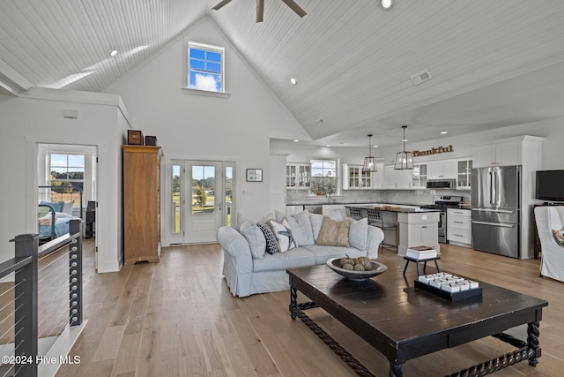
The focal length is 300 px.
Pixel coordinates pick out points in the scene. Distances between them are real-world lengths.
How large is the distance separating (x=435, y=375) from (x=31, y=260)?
2.62m

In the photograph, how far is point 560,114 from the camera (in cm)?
537

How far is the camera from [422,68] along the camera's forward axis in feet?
14.1

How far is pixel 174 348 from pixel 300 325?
1111 millimetres

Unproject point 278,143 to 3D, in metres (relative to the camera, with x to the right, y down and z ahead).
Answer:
(-0.09, -1.28, 8.55)

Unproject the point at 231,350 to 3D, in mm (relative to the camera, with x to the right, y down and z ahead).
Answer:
(-403, 1284, 2383)

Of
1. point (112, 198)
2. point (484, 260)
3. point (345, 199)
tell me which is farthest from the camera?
point (345, 199)

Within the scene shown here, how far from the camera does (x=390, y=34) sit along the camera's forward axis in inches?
164

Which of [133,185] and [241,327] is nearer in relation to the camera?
[241,327]

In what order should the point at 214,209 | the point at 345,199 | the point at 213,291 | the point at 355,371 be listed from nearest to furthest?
1. the point at 355,371
2. the point at 213,291
3. the point at 214,209
4. the point at 345,199

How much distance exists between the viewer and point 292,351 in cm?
236

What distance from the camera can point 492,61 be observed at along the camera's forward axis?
3656 millimetres

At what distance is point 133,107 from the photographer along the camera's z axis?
20.9ft

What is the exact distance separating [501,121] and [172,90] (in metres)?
6.90

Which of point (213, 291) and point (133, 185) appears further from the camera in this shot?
point (133, 185)

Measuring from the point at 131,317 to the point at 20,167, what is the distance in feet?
9.67

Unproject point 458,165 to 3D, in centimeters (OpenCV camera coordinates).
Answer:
(426, -55, 721)

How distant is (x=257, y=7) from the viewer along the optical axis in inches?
150

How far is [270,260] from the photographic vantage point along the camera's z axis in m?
3.60

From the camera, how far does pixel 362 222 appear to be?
4246mm

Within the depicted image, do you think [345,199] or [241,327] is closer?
[241,327]

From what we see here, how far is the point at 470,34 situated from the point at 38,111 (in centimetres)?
576

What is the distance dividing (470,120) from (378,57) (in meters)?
2.58
